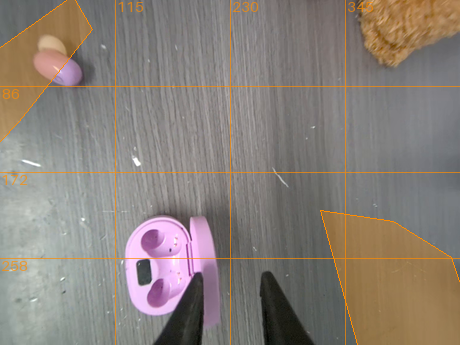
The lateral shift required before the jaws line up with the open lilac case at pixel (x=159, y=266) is 45 millimetres left.
